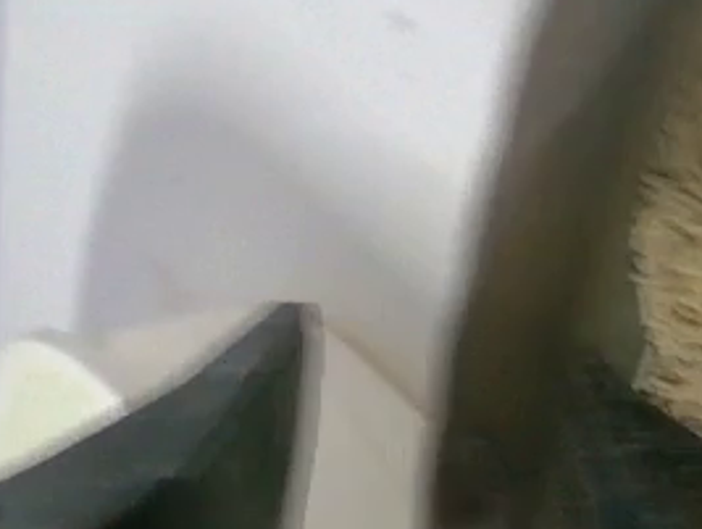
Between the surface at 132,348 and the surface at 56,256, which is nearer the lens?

surface at 132,348

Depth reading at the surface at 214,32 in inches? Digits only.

12.0

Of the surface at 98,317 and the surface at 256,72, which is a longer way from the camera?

surface at 98,317

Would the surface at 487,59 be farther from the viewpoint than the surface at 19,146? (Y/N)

N

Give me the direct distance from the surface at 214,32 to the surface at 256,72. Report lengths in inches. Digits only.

0.8

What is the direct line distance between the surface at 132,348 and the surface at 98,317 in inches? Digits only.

7.1

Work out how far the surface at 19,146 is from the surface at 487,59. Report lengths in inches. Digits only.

10.2

